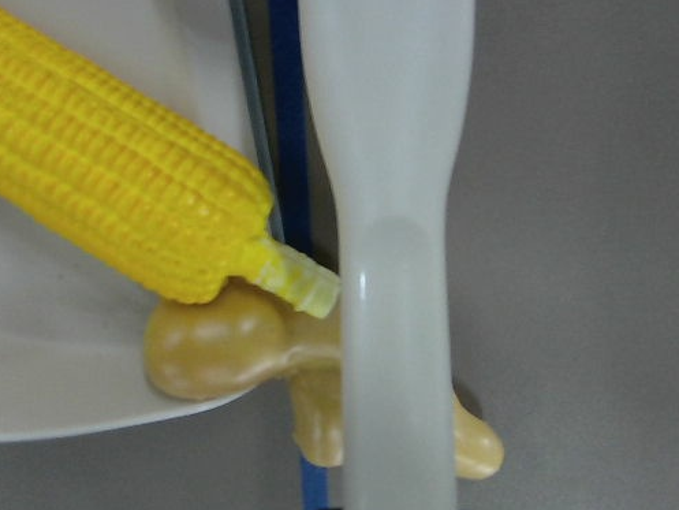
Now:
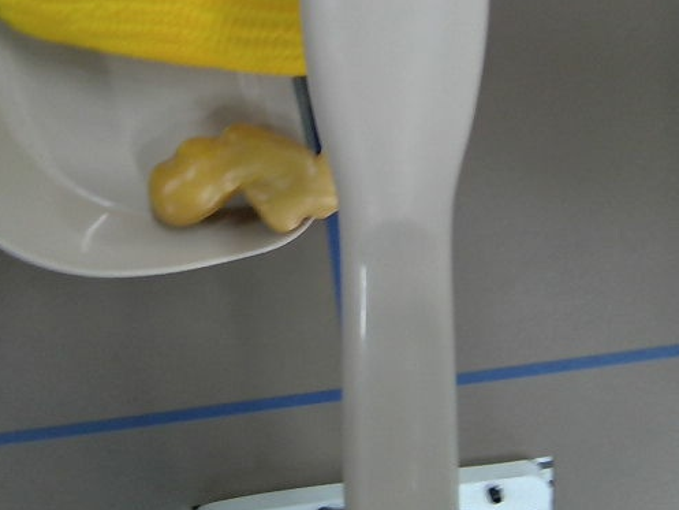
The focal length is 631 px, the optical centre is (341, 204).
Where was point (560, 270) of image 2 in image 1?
[650, 470]
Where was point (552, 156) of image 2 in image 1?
[645, 289]
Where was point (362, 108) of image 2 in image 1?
moved
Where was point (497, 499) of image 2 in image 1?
out of view
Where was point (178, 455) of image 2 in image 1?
out of view
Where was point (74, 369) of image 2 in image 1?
out of view
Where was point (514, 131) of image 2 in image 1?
[589, 246]
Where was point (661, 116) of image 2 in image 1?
out of view
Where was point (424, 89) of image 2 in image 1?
moved
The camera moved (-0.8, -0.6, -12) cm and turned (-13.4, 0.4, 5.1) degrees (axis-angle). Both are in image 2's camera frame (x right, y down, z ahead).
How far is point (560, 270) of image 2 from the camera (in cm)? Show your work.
In image 1: (650, 470)
Lens distortion: small
With the camera's turn undone = (650, 470) rotated by (13.4, -0.4, -5.1) degrees = (640, 283)
Parallax in x = 640 - 560 = 80 px
Pixels from centre = 640 - 341 = 299 px
Depth = (focal length × move right - pixels from centre × move ahead) / parallax = (631 × (-0.8) - 299 × (-12)) / 80 = (-504.8 - (-3588)) / 80 = 3083.2 / 80 = 38.5 cm
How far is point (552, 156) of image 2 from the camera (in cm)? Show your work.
In image 1: (645, 289)
Lens distortion: small
With the camera's turn undone = (645, 289) rotated by (13.4, -0.4, -5.1) degrees = (640, 114)
Parallax in x = 640 - 552 = 88 px
Pixels from centre = 640 - 341 = 299 px
Depth = (focal length × move right - pixels from centre × move ahead) / parallax = (631 × (-0.8) - 299 × (-12)) / 88 = (-504.8 - (-3588)) / 88 = 3083.2 / 88 = 35.0 cm
